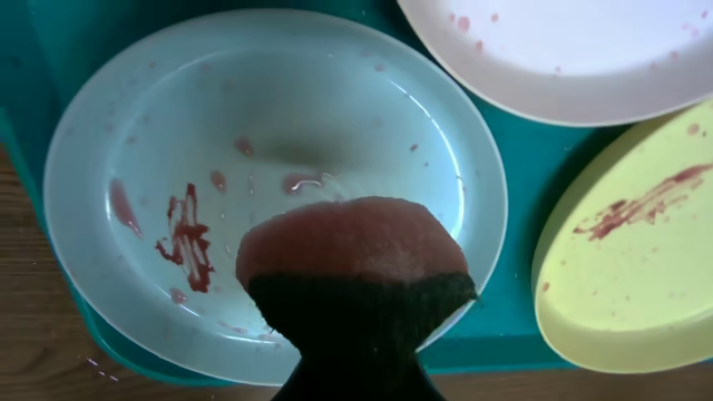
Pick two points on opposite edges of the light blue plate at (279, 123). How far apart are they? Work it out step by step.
Actual size: about 17.1 cm
Edge pixels: (69, 277), (463, 95)
Size in the image = sqrt((463 - 69)^2 + (277 - 95)^2) = 434 px
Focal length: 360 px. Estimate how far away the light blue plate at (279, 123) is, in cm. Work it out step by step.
Distance = focal length * actual size / size in the image = 360 * 17.1 / 434 = 14.2 cm
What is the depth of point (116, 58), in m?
0.11
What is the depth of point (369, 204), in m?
0.08
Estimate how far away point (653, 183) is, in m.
0.18
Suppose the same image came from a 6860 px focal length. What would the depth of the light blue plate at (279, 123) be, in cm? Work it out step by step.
Distance = focal length * actual size / size in the image = 6860 * 17.1 / 434 = 270.3 cm
